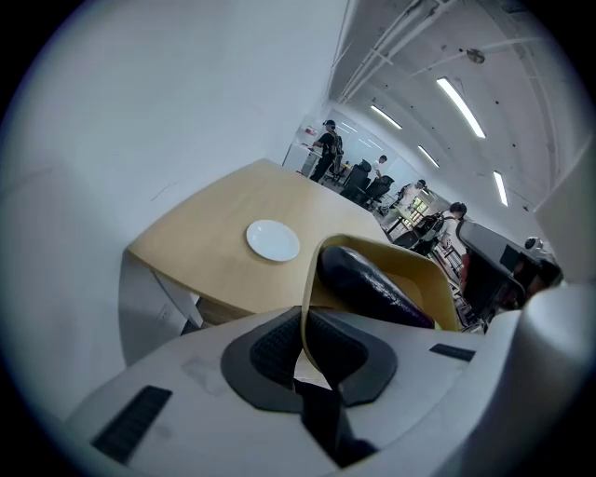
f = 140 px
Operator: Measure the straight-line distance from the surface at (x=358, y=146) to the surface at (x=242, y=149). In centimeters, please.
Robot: Looks like 511.2 cm.
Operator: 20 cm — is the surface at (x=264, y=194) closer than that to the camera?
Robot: no
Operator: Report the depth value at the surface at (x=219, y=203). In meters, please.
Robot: That's 0.394 m.
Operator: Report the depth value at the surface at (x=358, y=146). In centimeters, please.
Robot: That's 417.3 cm.
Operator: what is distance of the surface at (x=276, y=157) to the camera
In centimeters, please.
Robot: The surface at (x=276, y=157) sits about 133.5 cm away.
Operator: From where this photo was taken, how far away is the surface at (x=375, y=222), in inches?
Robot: I'd estimate 38.7 in.
